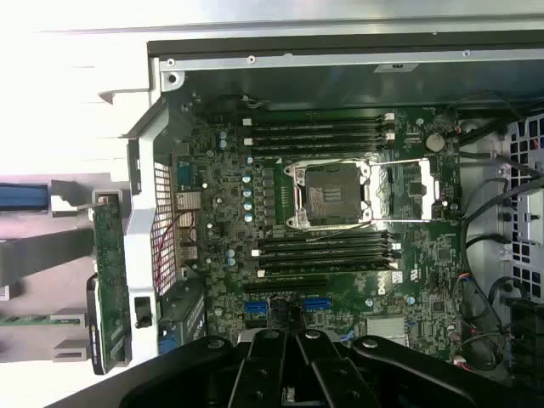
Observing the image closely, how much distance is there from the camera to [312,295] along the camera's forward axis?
1.192ft

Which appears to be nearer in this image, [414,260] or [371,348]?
[371,348]

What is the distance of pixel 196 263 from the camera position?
0.35 meters

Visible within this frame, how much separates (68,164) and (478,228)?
0.47 meters

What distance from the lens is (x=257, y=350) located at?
9.7 cm

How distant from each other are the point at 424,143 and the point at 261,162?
17.8 cm

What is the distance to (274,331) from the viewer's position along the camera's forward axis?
0.11 meters

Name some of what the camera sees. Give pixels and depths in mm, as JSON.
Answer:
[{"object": "motherboard", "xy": [339, 238], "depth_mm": 361}]

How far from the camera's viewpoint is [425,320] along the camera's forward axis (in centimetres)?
37.0

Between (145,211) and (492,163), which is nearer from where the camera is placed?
(145,211)

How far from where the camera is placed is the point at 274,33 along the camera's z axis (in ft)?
1.21

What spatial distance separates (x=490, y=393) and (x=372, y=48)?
0.641ft

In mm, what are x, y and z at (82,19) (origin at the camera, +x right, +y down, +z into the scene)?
(-208, -207, 365)

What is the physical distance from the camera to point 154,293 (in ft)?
0.69

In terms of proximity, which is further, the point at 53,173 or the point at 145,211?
the point at 53,173

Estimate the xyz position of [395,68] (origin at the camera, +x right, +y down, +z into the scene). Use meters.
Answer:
(0.091, -0.102, 0.244)

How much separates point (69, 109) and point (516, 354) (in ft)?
1.76

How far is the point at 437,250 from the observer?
0.37m
